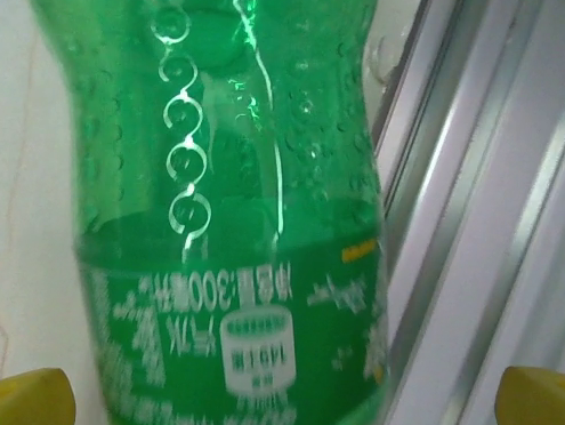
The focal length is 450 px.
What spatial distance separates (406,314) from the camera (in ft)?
0.456

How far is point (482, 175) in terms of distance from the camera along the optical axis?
0.452 feet

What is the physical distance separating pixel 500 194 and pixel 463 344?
5.0 cm

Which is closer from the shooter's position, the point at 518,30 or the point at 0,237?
the point at 0,237

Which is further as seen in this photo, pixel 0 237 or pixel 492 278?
pixel 492 278

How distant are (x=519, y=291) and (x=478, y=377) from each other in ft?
0.105

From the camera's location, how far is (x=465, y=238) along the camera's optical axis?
139 mm

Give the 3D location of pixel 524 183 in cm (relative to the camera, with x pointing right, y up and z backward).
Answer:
(7.6, 0.9, -14.2)

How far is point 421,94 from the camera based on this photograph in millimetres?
132

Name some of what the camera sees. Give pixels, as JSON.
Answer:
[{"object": "green bottle", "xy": [236, 225]}]

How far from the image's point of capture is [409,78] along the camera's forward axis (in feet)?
0.428

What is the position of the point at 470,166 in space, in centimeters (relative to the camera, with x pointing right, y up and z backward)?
(5.7, 1.4, -13.7)

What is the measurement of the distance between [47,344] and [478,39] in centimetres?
14.6

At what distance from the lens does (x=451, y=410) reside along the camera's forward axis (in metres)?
0.148

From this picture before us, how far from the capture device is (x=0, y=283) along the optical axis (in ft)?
0.365

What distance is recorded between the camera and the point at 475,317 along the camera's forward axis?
0.145m
